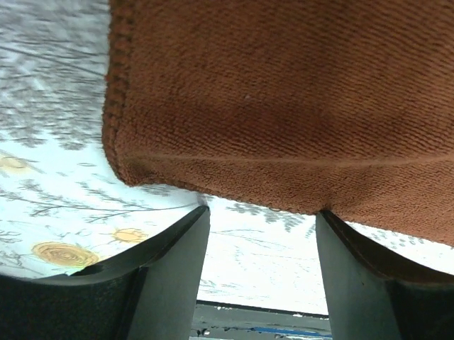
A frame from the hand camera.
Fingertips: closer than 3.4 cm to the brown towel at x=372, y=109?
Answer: No
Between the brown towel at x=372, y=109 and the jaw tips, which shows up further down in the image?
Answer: The jaw tips
